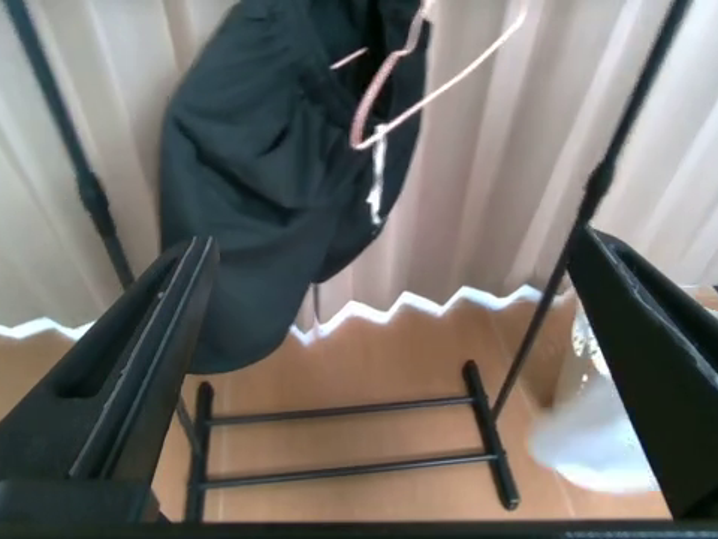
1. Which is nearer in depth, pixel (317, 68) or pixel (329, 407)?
Pixel (317, 68), I think.
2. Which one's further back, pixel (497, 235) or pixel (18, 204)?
Pixel (497, 235), by depth.
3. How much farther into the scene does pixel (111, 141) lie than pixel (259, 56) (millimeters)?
555 mm farther.
